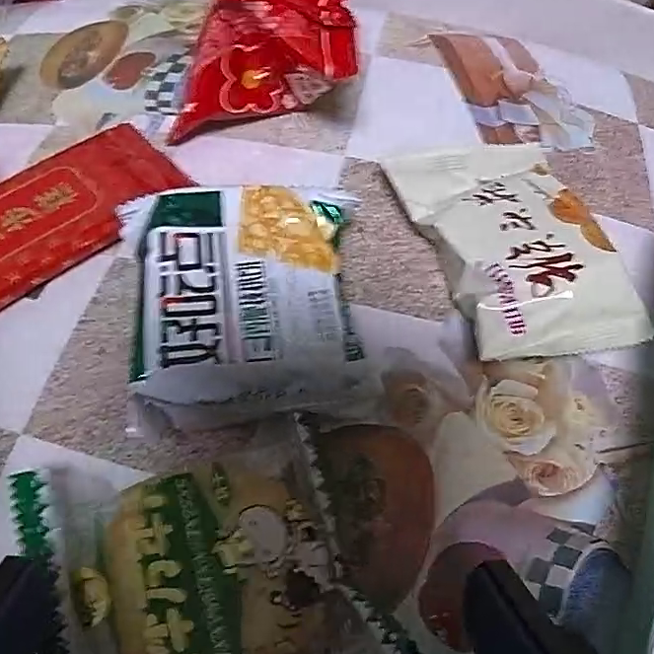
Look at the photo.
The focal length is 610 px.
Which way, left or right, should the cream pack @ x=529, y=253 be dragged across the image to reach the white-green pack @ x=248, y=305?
left

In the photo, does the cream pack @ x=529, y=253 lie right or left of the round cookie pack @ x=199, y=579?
right

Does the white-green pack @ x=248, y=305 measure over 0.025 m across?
Yes.

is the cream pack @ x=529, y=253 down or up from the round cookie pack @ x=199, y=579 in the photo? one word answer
up

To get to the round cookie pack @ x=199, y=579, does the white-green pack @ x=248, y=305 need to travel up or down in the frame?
down

